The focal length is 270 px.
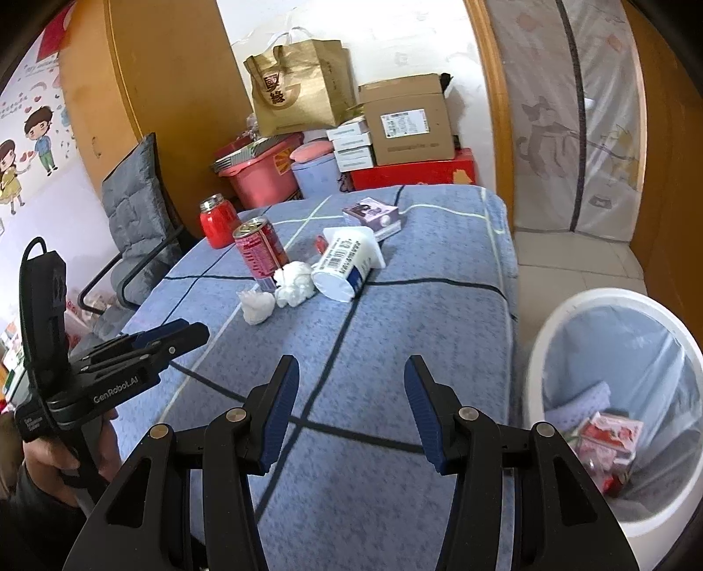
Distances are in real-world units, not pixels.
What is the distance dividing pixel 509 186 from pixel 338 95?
65.8 cm

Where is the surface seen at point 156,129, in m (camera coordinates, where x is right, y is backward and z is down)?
(-0.626, -0.582, -0.538)

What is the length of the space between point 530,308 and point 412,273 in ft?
2.612

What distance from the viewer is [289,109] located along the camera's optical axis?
670 mm

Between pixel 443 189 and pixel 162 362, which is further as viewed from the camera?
pixel 443 189

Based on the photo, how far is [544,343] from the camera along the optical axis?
6.91 inches

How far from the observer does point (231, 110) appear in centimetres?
83.2

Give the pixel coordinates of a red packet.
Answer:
(611, 444)

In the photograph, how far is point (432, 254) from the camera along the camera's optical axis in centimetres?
29.3

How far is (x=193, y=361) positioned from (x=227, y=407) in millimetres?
95

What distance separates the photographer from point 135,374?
0.114m

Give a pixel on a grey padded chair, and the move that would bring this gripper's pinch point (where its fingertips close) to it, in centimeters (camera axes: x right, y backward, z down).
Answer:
(132, 220), offset (-63.3, -44.9, -25.7)

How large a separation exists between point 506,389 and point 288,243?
364 mm

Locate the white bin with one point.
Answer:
[615,395]

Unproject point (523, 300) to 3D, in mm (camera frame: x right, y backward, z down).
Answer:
(640, -847, 18)

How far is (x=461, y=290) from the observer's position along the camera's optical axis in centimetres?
24.6

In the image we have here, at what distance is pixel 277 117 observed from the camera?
0.702m

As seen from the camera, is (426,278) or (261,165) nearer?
(426,278)

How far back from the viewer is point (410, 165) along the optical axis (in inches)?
28.54

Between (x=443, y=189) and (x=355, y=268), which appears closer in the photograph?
(x=355, y=268)
